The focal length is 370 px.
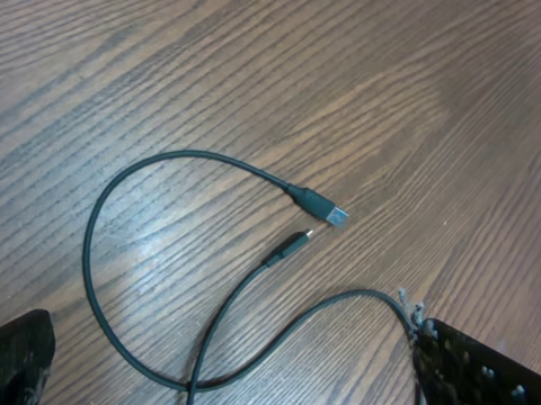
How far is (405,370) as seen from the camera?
0.288m

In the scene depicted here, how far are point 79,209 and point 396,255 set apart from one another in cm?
23.7

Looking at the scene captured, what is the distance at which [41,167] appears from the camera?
0.665 feet

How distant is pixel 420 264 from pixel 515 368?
0.255 meters

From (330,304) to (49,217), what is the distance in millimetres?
195

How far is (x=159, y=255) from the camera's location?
0.224 m

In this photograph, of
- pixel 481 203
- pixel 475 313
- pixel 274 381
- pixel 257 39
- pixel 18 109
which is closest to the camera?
pixel 18 109

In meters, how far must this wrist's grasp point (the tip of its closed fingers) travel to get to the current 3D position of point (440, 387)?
0.049

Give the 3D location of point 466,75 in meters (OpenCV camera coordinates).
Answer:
(0.194, -0.127, 0.380)

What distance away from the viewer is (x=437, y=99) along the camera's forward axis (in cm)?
35.6

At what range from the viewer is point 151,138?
0.767 feet

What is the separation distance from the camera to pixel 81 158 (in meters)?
0.213

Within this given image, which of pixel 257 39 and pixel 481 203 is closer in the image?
pixel 257 39

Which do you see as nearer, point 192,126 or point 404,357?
point 192,126

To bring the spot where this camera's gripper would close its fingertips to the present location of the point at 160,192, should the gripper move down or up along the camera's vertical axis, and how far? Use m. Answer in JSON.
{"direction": "up", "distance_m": 0.040}

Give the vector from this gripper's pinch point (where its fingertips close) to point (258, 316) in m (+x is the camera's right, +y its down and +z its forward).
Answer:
(0.000, 0.043, 0.150)

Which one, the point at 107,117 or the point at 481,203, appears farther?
the point at 481,203

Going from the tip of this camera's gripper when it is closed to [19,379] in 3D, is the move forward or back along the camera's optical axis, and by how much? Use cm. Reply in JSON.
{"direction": "back", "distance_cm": 1.8}

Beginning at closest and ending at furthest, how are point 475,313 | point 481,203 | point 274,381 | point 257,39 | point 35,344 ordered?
point 35,344, point 274,381, point 257,39, point 475,313, point 481,203

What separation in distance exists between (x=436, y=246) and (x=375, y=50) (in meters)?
0.181

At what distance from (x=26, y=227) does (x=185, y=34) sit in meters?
0.167

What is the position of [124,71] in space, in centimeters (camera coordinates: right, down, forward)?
(-9.6, -8.7, 23.4)

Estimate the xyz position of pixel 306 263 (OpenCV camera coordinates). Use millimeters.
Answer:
(25, 44, 267)

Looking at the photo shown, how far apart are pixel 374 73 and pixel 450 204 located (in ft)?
0.440

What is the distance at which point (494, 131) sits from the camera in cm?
38.3

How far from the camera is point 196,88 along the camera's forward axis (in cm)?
25.3

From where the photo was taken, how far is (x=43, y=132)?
0.206m
